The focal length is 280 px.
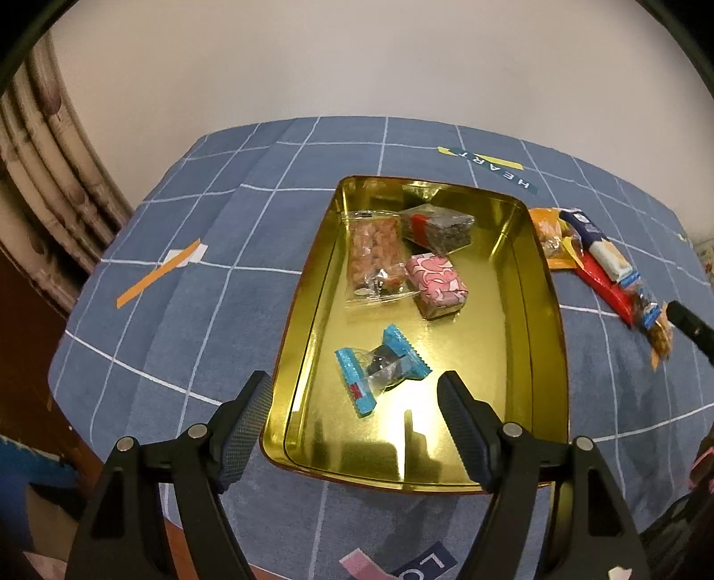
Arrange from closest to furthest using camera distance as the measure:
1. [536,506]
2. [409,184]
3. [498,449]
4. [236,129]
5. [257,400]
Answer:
[498,449]
[257,400]
[536,506]
[409,184]
[236,129]

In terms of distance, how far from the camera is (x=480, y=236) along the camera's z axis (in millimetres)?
253

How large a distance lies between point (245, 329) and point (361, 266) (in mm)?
109

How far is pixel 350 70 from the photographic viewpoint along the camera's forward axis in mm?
345

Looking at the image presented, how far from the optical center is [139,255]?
280mm

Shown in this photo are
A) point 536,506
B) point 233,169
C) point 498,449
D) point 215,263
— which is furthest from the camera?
point 233,169

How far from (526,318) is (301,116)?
0.507 m

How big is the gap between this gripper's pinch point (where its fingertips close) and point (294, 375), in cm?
6.1

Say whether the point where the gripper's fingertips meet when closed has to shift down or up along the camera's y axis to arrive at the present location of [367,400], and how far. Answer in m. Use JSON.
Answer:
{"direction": "down", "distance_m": 0.026}

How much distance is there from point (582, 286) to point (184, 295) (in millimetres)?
407

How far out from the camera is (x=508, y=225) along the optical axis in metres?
0.236

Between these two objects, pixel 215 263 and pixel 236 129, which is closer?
pixel 215 263

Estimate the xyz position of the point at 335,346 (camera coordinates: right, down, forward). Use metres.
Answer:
(-0.015, 0.032, 0.203)

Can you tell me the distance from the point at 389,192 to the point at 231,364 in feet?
0.673

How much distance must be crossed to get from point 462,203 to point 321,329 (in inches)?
6.80

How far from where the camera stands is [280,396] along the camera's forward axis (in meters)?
0.151

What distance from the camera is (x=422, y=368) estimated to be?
0.182 metres

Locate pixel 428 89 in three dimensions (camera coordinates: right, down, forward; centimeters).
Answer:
(12.5, -36.5, 35.4)

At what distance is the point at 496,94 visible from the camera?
32.5cm

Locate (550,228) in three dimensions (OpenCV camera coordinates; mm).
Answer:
(201, -78, 225)

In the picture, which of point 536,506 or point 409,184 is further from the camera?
point 409,184

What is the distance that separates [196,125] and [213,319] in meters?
0.532

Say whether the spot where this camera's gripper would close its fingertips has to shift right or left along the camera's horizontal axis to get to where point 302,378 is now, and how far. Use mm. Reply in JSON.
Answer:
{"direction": "left", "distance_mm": 38}

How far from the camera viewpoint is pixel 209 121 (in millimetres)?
442

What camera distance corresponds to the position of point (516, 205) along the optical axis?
0.701 feet

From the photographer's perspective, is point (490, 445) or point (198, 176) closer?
point (490, 445)

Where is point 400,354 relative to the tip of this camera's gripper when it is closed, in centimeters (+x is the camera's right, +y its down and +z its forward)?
(2.9, -0.2, 4.3)
